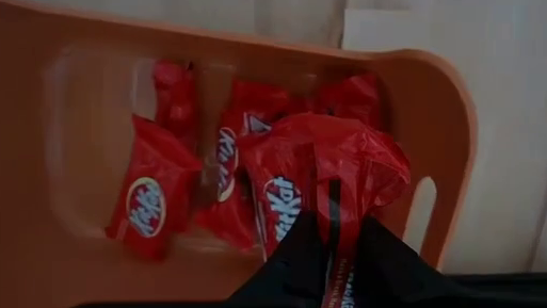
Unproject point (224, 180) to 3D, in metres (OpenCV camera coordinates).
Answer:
(-0.023, 0.013, 0.167)

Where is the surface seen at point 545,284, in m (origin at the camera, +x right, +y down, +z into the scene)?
(0.178, 0.085, 0.211)

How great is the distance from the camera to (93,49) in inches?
7.22

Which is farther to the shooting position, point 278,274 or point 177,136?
point 177,136

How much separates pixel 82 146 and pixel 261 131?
0.11m

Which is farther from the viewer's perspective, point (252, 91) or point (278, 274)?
point (252, 91)

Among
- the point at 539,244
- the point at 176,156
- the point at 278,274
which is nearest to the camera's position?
the point at 278,274

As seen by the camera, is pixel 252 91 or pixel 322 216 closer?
pixel 322 216

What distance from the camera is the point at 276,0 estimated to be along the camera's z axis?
0.18 m

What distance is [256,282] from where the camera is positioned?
0.06 m

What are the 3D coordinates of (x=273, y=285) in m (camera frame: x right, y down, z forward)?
(0.000, 0.024, 0.061)

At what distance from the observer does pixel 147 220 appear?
18.2cm

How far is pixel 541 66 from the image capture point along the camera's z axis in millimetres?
183

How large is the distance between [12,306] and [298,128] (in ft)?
0.51

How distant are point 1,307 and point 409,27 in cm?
23.5

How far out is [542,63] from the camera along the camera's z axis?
18.2 cm

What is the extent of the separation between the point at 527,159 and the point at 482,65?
0.217 feet

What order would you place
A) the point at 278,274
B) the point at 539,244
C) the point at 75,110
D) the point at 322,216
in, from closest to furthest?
the point at 278,274
the point at 322,216
the point at 75,110
the point at 539,244

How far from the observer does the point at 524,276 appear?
0.711ft

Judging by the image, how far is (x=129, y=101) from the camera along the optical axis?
192mm

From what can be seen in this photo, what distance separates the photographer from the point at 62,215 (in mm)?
202

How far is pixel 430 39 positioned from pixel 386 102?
53mm

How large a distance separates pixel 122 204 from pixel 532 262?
0.26 meters
